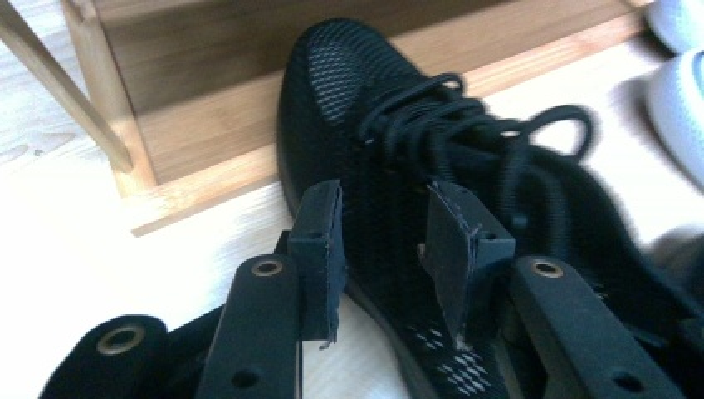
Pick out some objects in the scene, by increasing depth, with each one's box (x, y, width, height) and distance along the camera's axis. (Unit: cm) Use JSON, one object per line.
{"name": "wooden shoe rack", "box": [0, 0, 643, 234], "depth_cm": 23.5}
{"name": "white shoe", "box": [646, 50, 58, 138], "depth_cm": 24.6}

